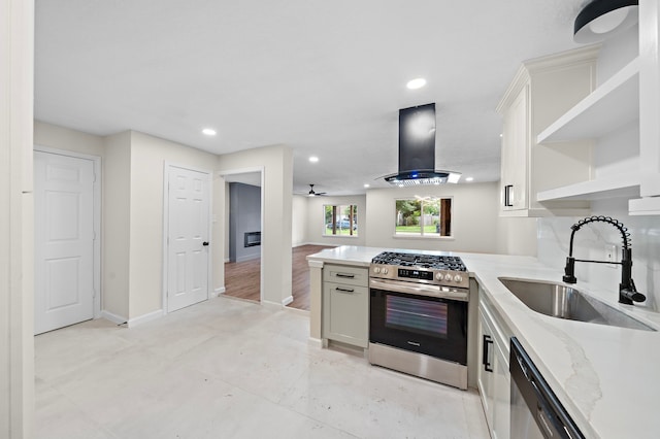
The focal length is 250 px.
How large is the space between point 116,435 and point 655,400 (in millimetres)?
2564

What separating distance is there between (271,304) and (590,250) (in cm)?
348

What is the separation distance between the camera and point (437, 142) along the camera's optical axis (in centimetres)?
367

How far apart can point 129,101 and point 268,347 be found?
2.78m

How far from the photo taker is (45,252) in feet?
9.49

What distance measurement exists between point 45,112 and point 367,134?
3.54m

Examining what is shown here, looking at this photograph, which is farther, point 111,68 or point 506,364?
point 111,68

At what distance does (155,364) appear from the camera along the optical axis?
232 cm

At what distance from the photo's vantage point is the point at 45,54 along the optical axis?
1.67 metres

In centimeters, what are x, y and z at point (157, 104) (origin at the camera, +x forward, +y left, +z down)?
(242, 167, -111)

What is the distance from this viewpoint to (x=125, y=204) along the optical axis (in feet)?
10.2

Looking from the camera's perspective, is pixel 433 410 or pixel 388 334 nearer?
pixel 433 410

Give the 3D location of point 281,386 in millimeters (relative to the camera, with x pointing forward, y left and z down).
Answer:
(2037, 400, 1368)

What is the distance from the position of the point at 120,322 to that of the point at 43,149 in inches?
86.3

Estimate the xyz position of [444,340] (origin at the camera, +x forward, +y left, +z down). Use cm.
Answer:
(200, -92, 97)

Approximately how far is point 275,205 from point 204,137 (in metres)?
1.31

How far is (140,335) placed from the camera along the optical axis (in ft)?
9.38

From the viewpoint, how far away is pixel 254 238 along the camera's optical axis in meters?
7.92

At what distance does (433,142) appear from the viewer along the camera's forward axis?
241 centimetres

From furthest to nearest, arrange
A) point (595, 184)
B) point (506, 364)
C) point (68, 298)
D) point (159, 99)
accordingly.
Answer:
point (68, 298), point (159, 99), point (506, 364), point (595, 184)

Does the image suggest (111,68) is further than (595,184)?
Yes

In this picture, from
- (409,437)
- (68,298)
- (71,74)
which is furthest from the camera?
(68,298)

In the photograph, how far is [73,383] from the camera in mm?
2039
